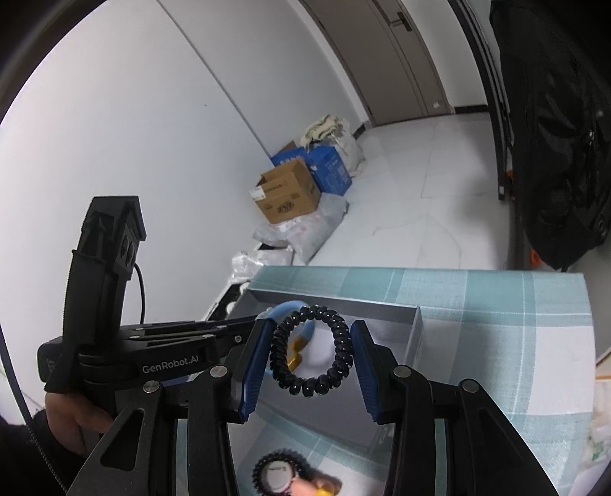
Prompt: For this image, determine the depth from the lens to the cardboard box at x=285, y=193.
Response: Approximately 1025 mm.

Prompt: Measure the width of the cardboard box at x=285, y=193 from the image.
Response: Close to 290 mm.

